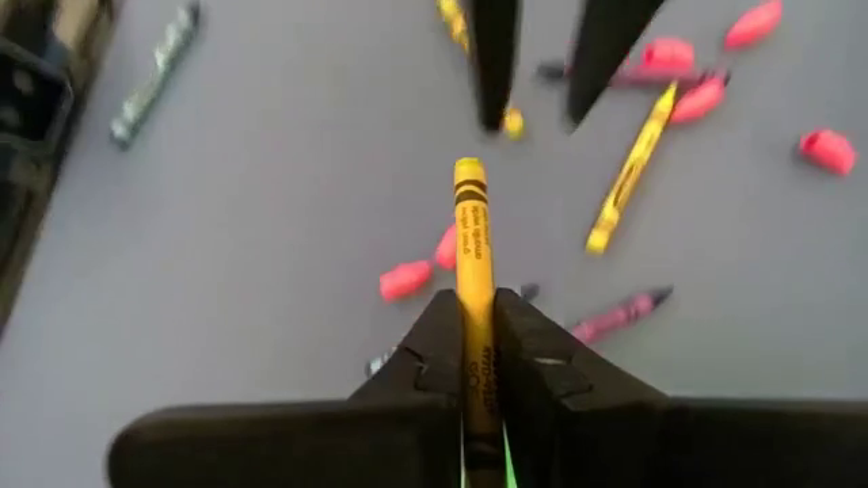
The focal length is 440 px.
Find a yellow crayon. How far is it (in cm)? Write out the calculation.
Location: (616, 201)
Endpoints: (591, 253), (673, 83)
Size in pixels = √((673 - 591)² + (253 - 83)²) = 189 px
Actual size ≈ 9.4 cm
Depth = focal length × actual size / size in pixels = 440 × 9.4 / 189 = 21.9 cm
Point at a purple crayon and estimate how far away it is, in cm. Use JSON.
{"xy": [594, 327], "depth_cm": 19.9}
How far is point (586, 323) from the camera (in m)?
0.203
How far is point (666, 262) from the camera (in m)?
0.206
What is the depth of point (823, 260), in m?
0.200
